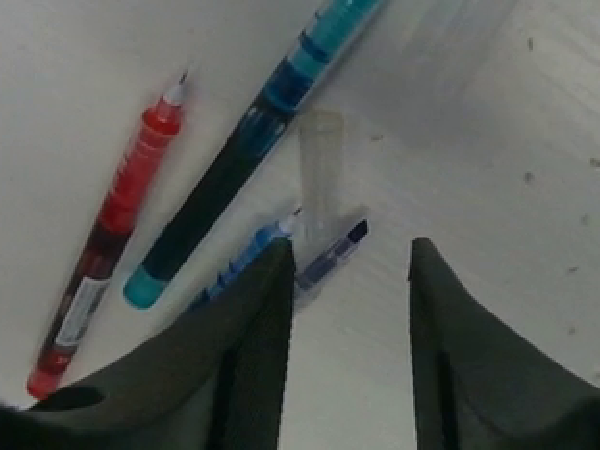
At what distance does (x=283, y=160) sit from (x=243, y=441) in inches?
3.62

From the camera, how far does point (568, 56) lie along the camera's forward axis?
149 mm

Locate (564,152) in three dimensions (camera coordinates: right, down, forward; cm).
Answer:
(5.9, -1.6, 16.2)

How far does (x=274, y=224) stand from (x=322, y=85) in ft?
0.132

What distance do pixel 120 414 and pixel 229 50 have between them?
4.18 inches

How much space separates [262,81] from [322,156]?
0.074ft

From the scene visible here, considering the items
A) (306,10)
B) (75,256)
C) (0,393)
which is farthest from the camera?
(0,393)

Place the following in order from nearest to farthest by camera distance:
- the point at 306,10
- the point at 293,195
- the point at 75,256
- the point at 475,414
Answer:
the point at 475,414 < the point at 306,10 < the point at 293,195 < the point at 75,256

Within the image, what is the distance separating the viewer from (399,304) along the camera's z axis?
0.198m

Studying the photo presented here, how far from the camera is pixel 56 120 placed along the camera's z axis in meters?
0.185

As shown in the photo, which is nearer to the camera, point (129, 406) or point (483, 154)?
point (129, 406)

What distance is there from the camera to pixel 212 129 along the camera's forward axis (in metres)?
0.178

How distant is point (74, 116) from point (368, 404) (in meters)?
0.115

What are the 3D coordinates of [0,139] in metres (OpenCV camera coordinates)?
(-0.073, -0.021, 0.192)

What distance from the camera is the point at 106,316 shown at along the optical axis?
8.74 inches

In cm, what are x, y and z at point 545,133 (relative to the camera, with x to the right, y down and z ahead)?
(5.4, -2.0, 16.1)

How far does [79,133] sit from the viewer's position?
0.186m

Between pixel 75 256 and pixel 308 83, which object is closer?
pixel 308 83

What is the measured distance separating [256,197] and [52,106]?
5.3 cm

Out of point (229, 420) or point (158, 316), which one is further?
point (158, 316)

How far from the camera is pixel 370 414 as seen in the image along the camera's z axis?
0.740ft

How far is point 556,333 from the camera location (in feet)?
0.635

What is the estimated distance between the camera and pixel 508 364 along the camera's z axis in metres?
0.086
